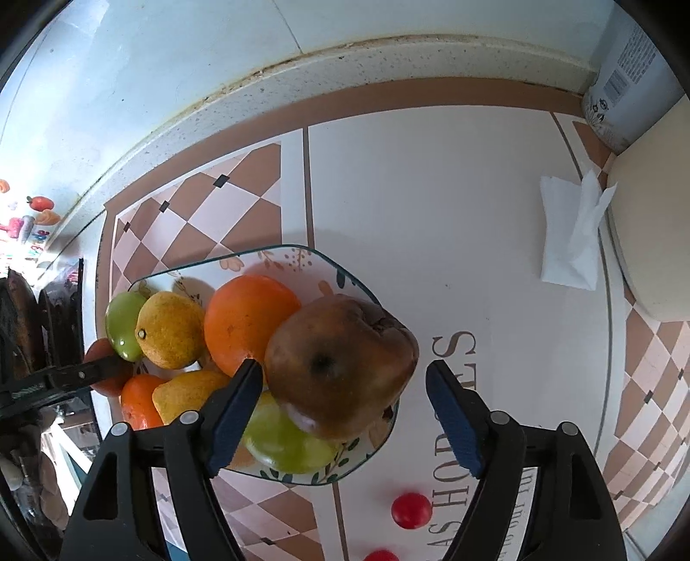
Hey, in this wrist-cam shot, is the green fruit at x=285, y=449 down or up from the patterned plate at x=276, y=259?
Down
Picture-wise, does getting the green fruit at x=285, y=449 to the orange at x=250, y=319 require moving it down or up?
Up
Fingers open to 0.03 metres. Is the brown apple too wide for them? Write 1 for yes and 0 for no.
1
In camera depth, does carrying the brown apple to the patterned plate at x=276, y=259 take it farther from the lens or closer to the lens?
Farther
